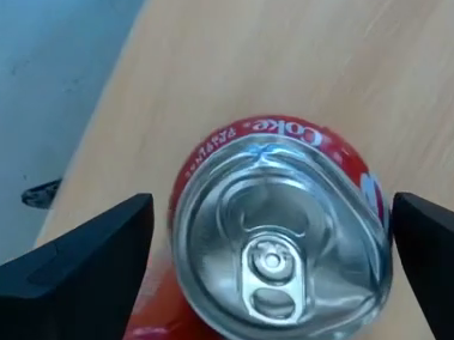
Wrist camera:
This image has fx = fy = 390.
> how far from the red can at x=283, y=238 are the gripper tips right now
1.2 cm.
